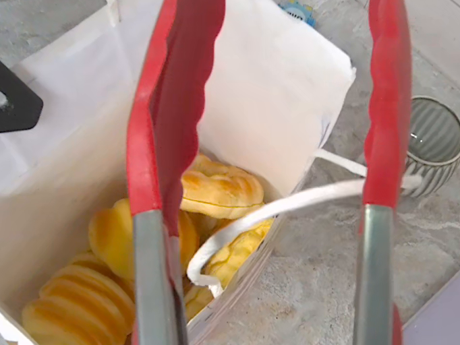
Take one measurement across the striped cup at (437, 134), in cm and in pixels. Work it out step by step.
Actual span ≈ 9.6 cm
Edges: (432, 193), (441, 102)
Apparent span = √((441 - 432)² + (193 - 102)²) = 91 px
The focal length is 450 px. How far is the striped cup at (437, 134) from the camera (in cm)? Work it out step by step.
Distance = focal length × actual span / apparent span = 450 × 9.6 / 91 = 47.5 cm
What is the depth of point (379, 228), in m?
0.09
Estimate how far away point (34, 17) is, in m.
0.54
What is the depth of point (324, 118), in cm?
25.5
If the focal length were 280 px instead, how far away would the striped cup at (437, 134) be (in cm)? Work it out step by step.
Distance = focal length × actual span / apparent span = 280 × 9.6 / 91 = 29.5 cm
